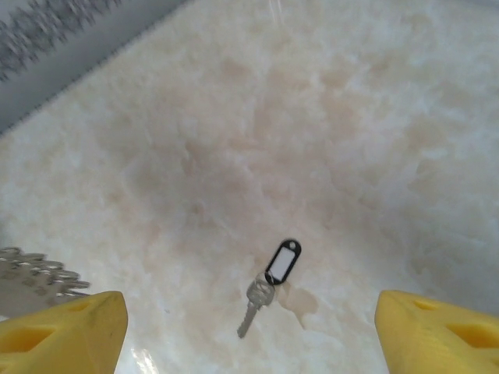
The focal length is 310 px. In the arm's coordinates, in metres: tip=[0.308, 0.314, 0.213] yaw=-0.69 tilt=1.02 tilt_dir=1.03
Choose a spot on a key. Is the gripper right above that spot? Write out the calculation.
Key: pixel (260, 291)
Going straight down, the gripper lands at: (307, 351)
Gap right in the picture ≈ -0.038 m
Gap up in the picture ≈ 0.051 m
Picture right, in the arm's axes = (cos(yaw), sin(yaw)) = (cos(-0.69), sin(-0.69)) = (0.771, -0.637)
Picture up, in the arm's axes = (-sin(yaw), cos(yaw)) = (0.637, 0.771)
Move = gap right · picture right + gap up · picture up = -0.038 · (0.771, -0.637) + 0.051 · (0.637, 0.771) = (0.003, 0.064) m
Target = tip + move = (0.308, 0.314) + (0.003, 0.064) = (0.311, 0.378) m
Length of the move = √(0.003² + 0.064²) = 0.064 m
Lined up (within 0.02 m)? 0.064 ≥ 0.02, so no
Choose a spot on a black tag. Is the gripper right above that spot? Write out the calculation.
Black tag: pixel (277, 270)
Going straight down, the gripper lands at: (307, 351)
Gap right in the picture ≈ -0.021 m
Gap up in the picture ≈ 0.069 m
Picture right, in the arm's axes = (cos(yaw), sin(yaw)) = (cos(-0.69), sin(-0.69)) = (0.771, -0.637)
Picture up, in the arm's axes = (-sin(yaw), cos(yaw)) = (0.637, 0.771)
Move = gap right · picture right + gap up · picture up = -0.021 · (0.771, -0.637) + 0.069 · (0.637, 0.771) = (0.028, 0.067) m
Target = tip + move = (0.308, 0.314) + (0.028, 0.067) = (0.336, 0.381) m
Length of the move = √(0.028² + 0.067²) = 0.073 m
Lined up (within 0.02 m)? 0.073 ≥ 0.02, so no
